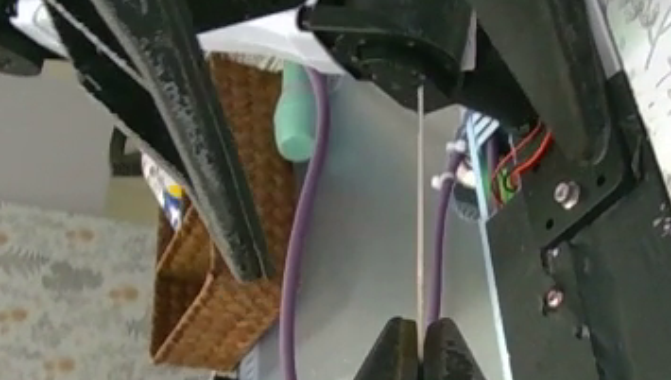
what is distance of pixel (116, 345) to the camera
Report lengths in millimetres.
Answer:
2221 millimetres
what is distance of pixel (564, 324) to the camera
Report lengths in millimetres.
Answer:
398 millimetres
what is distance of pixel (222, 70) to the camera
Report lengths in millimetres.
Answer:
820 millimetres
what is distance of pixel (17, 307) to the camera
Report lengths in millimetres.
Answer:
2201 millimetres
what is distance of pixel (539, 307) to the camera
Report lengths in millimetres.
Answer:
418 millimetres
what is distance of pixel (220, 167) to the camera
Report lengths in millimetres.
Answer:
147 millimetres
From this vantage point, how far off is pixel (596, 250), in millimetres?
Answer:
398 millimetres
